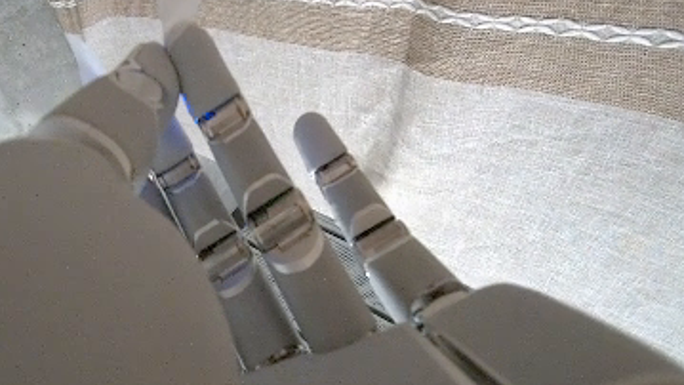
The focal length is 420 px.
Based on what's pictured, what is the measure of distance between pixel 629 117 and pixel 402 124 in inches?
7.25

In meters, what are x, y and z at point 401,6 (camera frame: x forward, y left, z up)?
(0.461, -0.048, 0.161)

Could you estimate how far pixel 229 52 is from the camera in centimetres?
60.2

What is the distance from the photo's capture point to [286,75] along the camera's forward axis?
57.6cm

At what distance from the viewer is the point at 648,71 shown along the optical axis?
15.82 inches

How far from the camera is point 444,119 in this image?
488 millimetres

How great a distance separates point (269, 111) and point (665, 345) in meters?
0.515

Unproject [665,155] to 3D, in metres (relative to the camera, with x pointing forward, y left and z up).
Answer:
(0.430, -0.248, 0.022)

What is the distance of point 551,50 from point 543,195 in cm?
13.9

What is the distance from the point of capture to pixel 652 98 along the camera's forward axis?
41.1 centimetres

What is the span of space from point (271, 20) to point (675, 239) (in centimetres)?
44.6

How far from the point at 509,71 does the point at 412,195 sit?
0.566 feet

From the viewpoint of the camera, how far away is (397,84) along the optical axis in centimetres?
50.3

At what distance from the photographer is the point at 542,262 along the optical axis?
1.797 feet

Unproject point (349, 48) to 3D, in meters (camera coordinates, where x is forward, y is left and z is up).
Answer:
(0.513, -0.001, 0.145)

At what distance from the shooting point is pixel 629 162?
44.7 cm

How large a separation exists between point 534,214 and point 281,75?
329 millimetres

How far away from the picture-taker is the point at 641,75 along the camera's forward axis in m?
0.405
